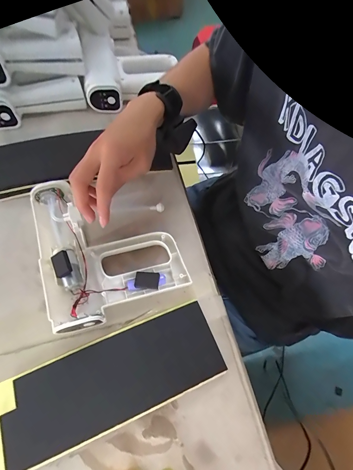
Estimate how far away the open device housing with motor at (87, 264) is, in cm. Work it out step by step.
Edges: (64, 181), (90, 328)
Actual size ≈ 21.2 cm
Size in pixels = √((90 − 64)² + (328 − 181)²) = 149 px
Focal length ≈ 270 px
Distance from the camera = focal length × actual size / size in pixels = 270 × 21.2 / 149 = 38.4 cm
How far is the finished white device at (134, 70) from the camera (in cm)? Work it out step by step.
Edges: (84, 61), (177, 61)
Actual size ≈ 17.7 cm
Size in pixels = 177 − 84 = 93 px
Distance from the camera = focal length × actual size / size in pixels = 270 × 17.7 / 93 = 51.4 cm
